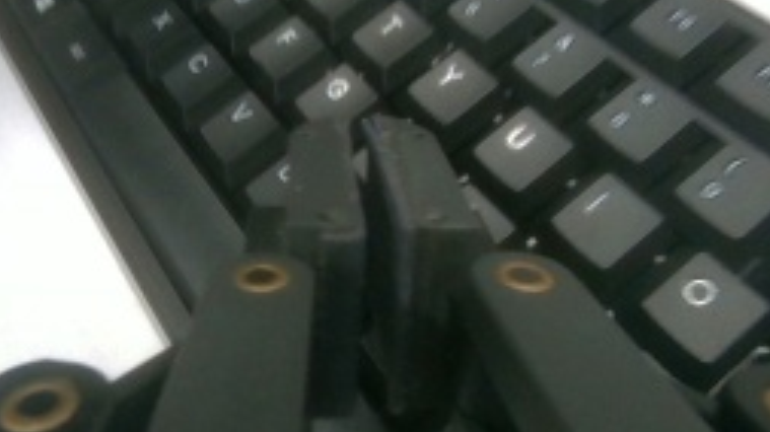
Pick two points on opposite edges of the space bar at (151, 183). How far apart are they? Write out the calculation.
Real size ≈ 1.7 cm
Edge pixels: (122, 201), (190, 160)
Size in pixels = √((190 − 122)² + (201 − 160)²) = 79 px
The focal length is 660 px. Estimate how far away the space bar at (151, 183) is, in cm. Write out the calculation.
Distance = focal length × real size / size in pixels = 660 × 1.7 / 79 = 14.2 cm
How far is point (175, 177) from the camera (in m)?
0.140
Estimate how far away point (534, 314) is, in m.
0.061
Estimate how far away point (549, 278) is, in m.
0.066
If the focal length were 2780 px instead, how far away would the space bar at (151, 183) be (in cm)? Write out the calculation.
Distance = focal length × real size / size in pixels = 2780 × 1.7 / 79 = 59.8 cm
